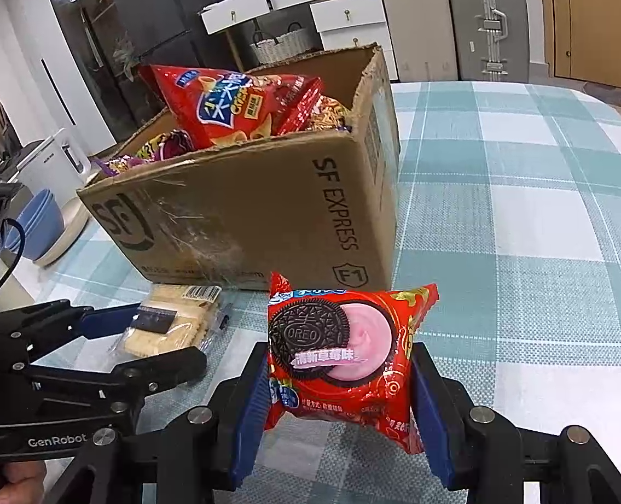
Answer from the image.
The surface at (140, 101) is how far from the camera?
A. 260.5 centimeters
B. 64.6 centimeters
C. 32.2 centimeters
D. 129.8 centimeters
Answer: A. 260.5 centimeters
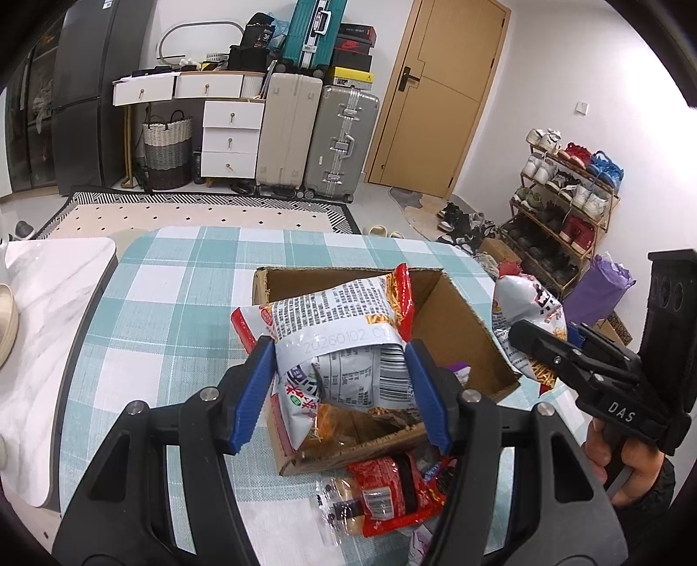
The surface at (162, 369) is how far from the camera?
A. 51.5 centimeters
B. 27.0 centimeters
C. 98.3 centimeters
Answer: B. 27.0 centimeters
